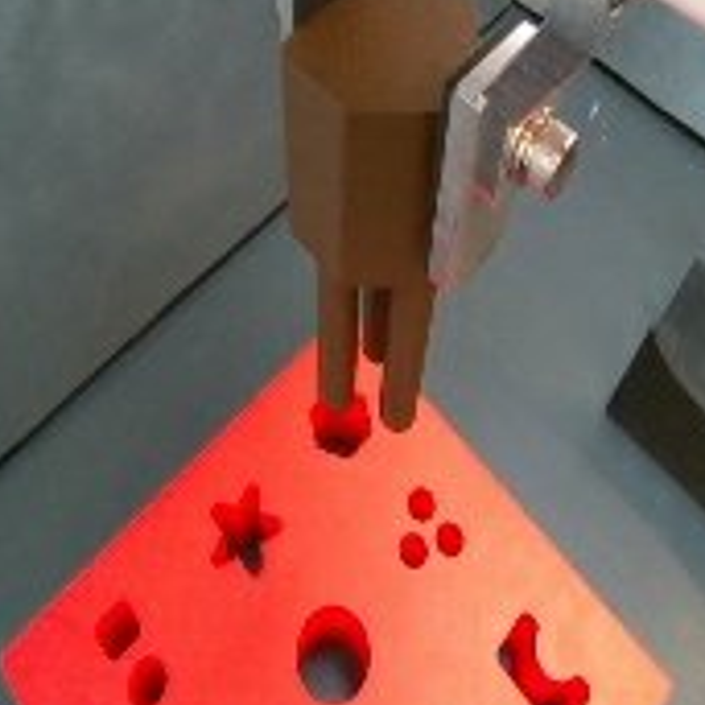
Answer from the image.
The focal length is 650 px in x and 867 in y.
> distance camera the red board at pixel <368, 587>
32.5 cm
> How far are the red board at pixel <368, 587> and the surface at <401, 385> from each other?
15.8 cm
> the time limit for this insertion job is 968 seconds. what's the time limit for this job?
968 seconds
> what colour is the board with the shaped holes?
red
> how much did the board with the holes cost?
i can't tell its price from the photo.
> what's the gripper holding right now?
a brown three-pronged peg
